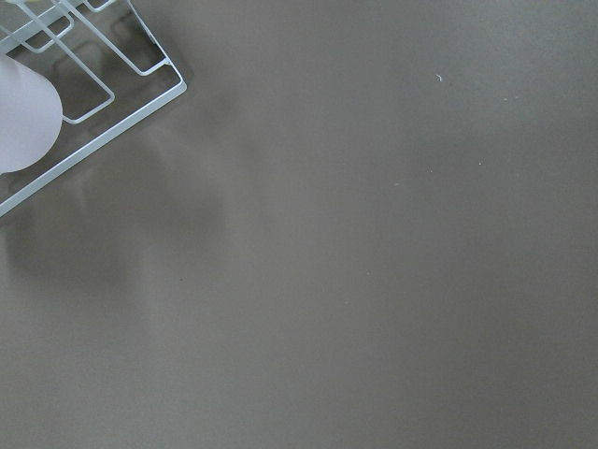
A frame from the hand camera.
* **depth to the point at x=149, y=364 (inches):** 14
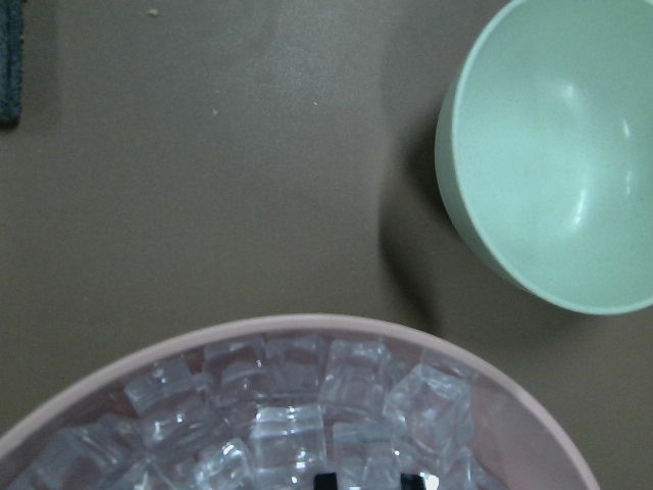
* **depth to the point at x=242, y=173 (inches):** 8
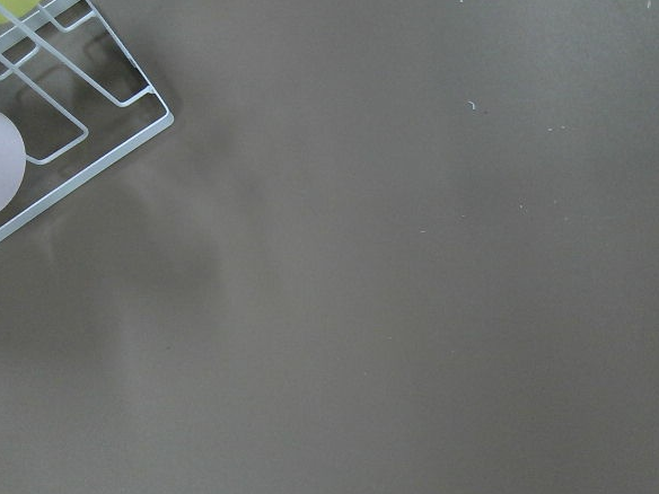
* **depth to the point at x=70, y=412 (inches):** 14
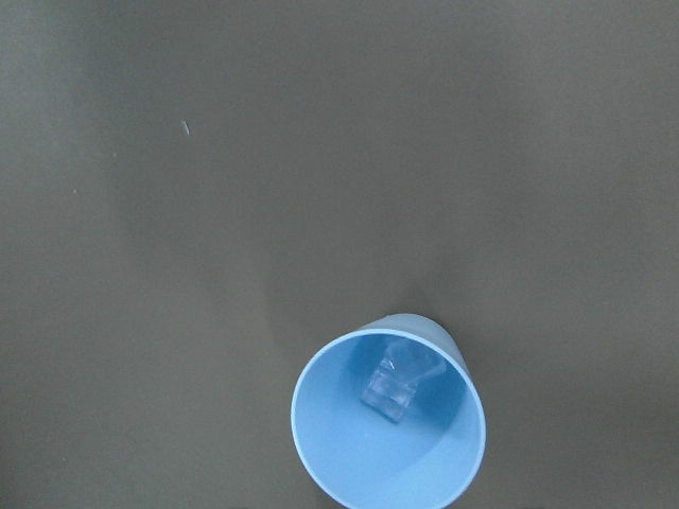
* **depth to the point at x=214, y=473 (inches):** 12
